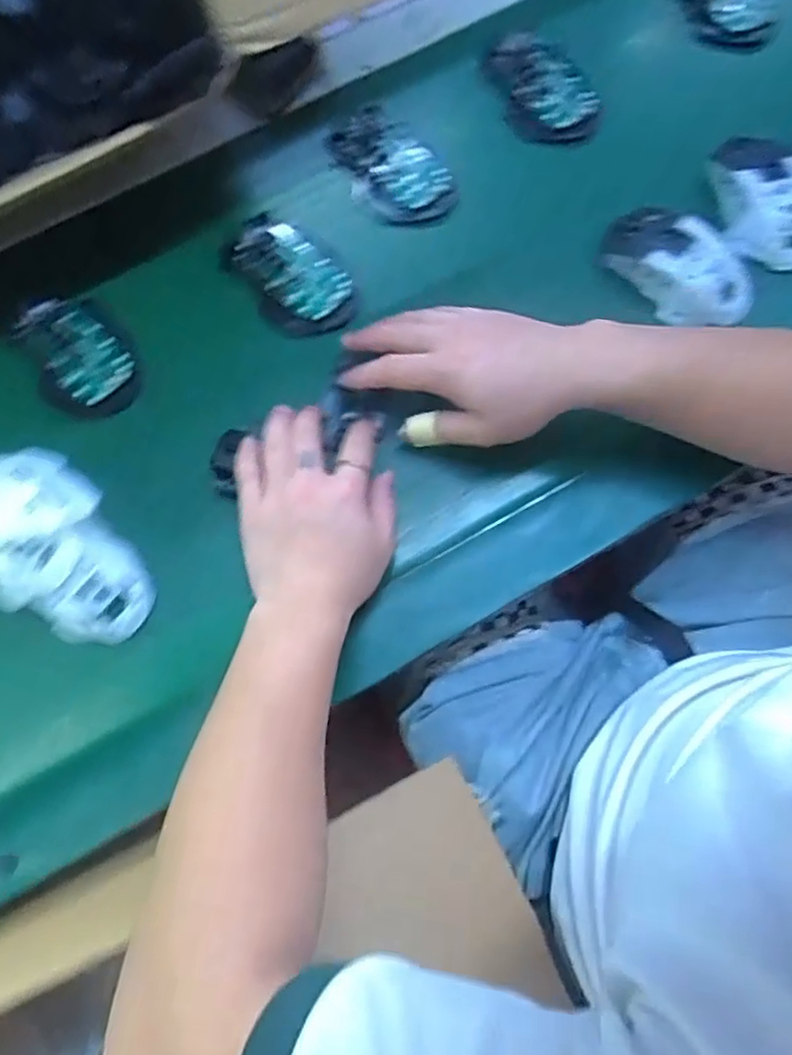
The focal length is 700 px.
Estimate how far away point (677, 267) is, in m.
0.505
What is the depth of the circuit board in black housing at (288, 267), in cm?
53.9
